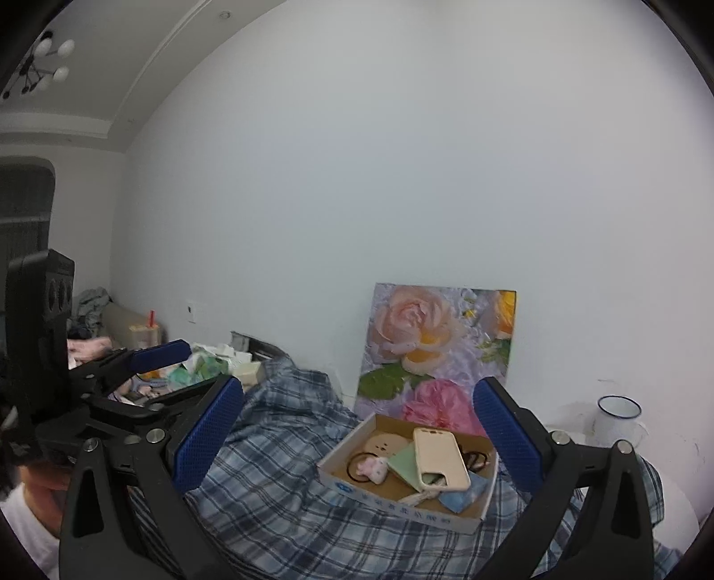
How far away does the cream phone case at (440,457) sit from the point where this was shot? 34.4 cm
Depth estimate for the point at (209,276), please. 94.2 cm
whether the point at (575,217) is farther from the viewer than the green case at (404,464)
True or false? True
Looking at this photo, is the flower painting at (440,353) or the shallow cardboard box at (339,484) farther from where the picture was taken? The flower painting
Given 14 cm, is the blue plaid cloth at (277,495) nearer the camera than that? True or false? False
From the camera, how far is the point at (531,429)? 7.3 cm
